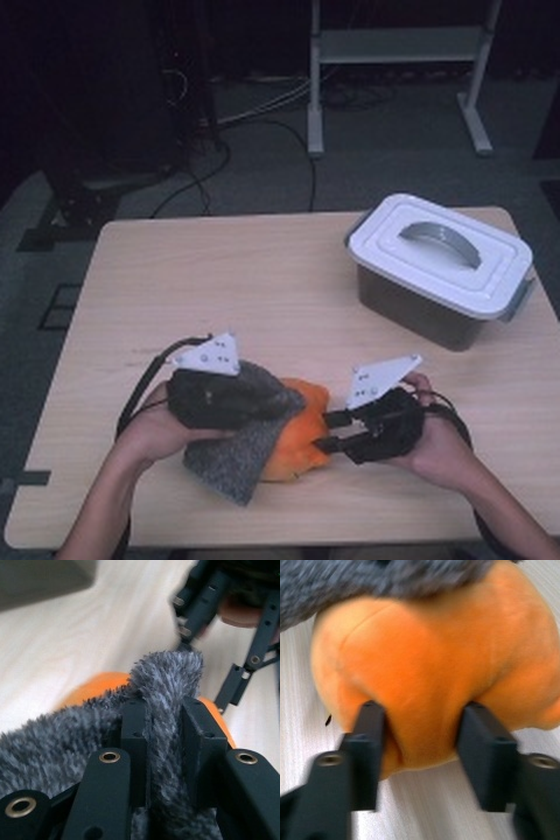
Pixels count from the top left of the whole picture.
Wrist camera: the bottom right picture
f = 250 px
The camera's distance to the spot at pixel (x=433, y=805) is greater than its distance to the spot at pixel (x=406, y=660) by 2.7 inches.
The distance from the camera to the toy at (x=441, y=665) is 3.4 inches.
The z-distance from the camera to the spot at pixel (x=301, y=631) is 9.2 inches.
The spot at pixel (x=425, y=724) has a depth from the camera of 3.6 inches.
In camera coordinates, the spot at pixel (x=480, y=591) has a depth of 3.5 inches.
